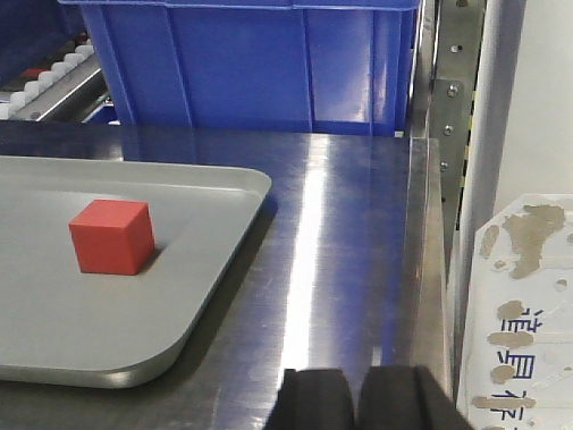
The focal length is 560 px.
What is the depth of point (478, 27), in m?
0.67
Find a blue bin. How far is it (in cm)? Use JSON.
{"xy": [260, 65], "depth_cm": 56.9}
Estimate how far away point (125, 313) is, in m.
0.32
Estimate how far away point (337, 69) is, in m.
0.57
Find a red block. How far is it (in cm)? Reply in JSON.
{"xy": [111, 233], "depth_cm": 33.9}
